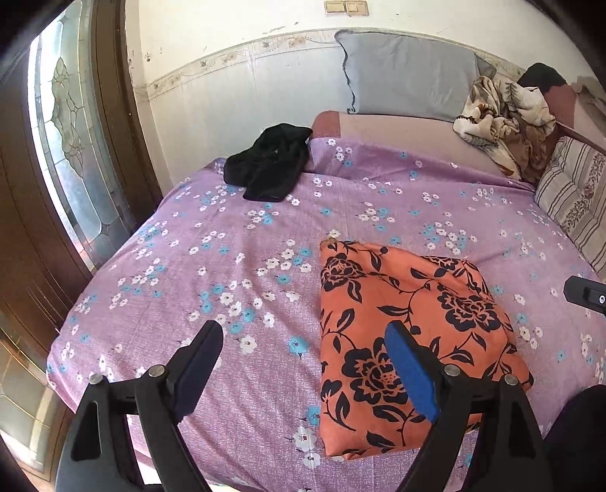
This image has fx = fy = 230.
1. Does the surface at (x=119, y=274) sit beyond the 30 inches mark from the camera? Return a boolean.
False
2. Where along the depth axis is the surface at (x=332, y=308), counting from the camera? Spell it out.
Ten inches.
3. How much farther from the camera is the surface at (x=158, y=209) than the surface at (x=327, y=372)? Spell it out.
Twenty inches.
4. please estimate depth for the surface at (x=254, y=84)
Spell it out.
Thirty inches.
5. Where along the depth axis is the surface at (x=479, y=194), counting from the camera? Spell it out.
Twenty-one inches.
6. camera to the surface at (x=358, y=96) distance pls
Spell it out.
Twenty-six inches.
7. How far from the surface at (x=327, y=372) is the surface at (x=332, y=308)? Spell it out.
Three inches.
